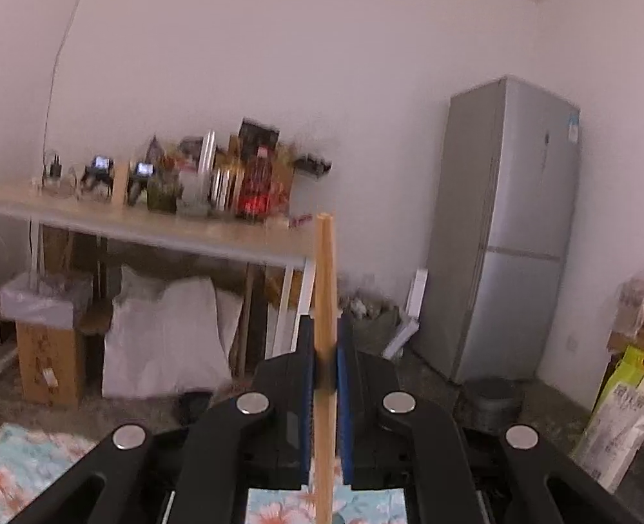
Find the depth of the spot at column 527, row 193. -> 1.807 m
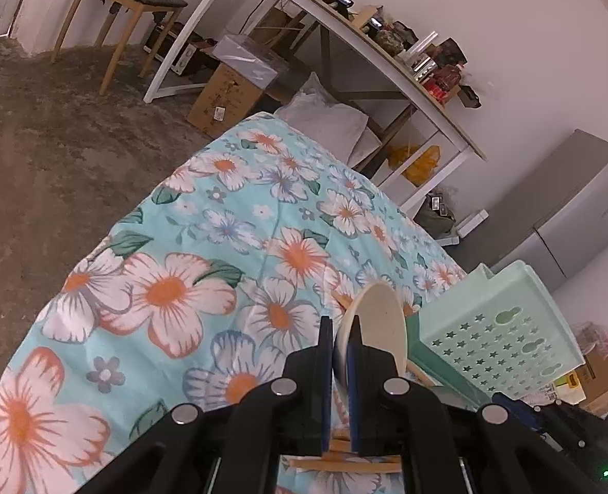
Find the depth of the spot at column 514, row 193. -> 1.998 m
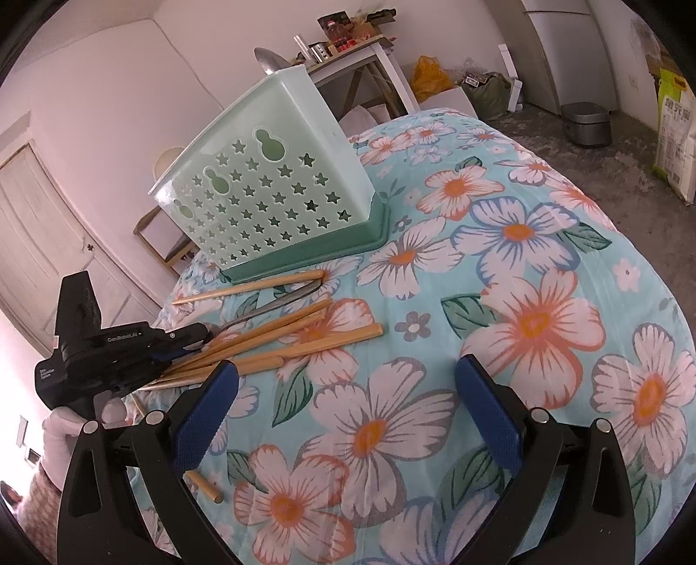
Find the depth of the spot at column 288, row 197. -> 0.183 m
